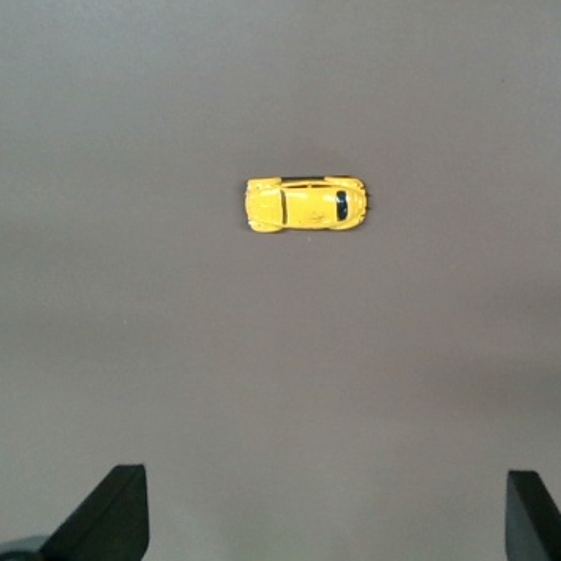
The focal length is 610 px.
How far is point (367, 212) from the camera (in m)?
0.556
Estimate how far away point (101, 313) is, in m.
0.583
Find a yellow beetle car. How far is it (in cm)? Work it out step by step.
Position in the image: (331, 203)
Endpoints: (245, 204), (367, 204)
Apparent span = 367 - 245 = 122 px
Real span ~ 10.5 cm
Distance from the camera = focal length * real span / apparent span = 610 * 10.5 / 122 = 52.5 cm
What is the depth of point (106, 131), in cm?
54.3
